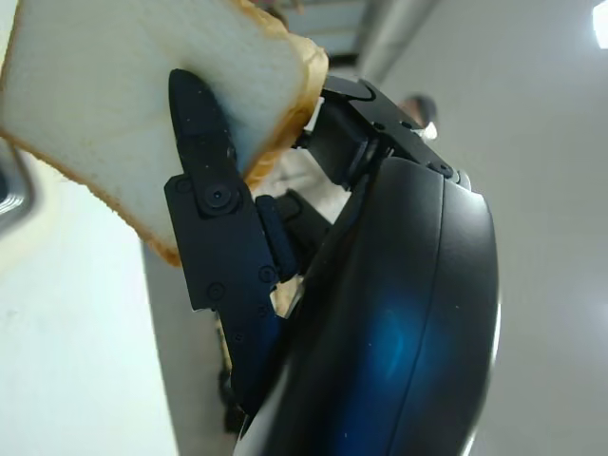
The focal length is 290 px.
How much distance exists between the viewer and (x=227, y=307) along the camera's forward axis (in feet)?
0.23

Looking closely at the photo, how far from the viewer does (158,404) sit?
53.3cm

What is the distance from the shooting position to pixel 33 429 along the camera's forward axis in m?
0.28

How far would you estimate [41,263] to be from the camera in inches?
12.47

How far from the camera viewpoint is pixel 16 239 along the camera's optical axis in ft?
0.44

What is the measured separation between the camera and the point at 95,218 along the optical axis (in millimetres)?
416

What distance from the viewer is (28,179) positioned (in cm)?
14.9

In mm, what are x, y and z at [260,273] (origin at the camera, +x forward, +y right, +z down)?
(73, -9, 12)

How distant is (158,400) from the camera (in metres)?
0.53

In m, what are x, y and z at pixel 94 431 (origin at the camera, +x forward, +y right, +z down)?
(0.366, -0.263, 0.271)

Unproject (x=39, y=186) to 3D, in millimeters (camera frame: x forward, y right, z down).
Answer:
(153, -139, -20)

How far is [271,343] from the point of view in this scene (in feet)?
0.22
